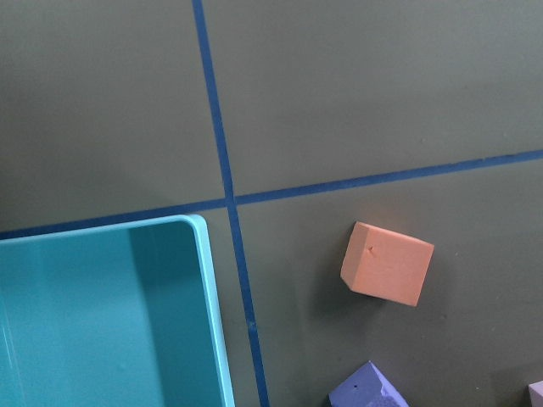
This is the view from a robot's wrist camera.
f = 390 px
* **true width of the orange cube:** 8 cm
